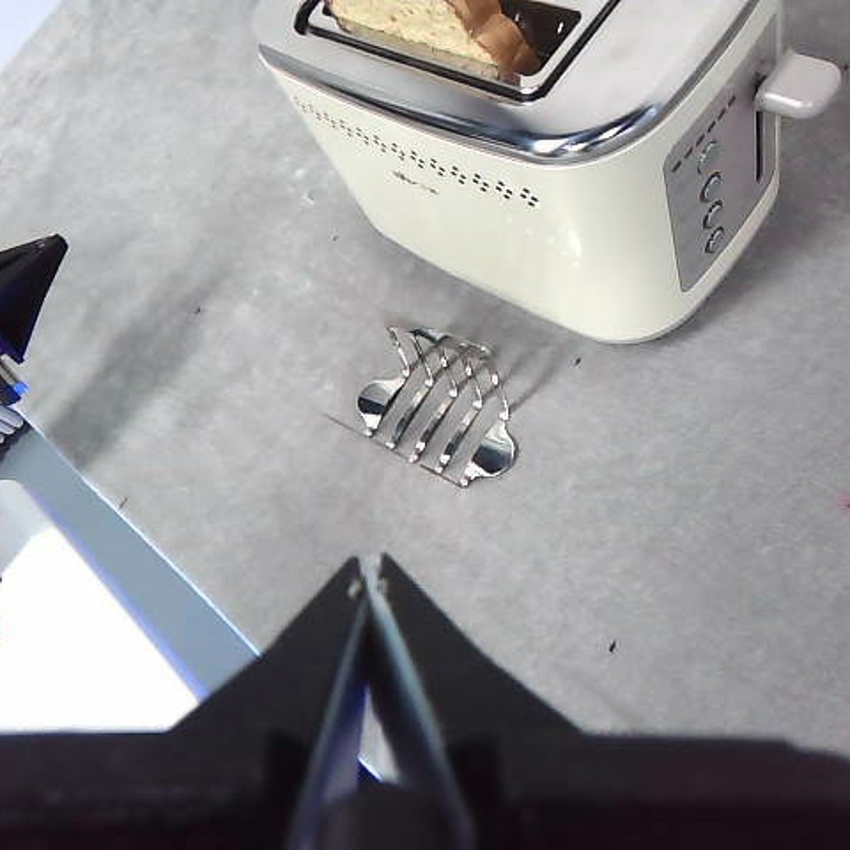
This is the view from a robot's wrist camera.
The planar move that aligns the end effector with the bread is 39 millimetres to the right and 102 millimetres up.
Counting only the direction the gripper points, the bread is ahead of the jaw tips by 268 millimetres.
